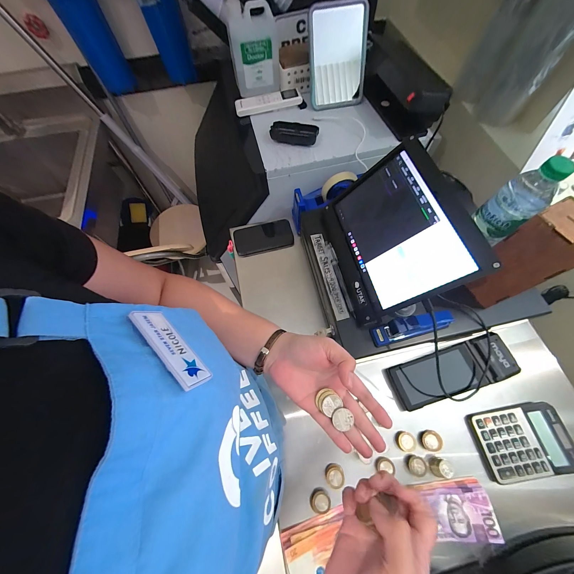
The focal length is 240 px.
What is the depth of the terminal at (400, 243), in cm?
41.7
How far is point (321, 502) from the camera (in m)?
0.394
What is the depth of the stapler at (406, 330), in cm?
40.3
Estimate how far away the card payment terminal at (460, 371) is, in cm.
45.7
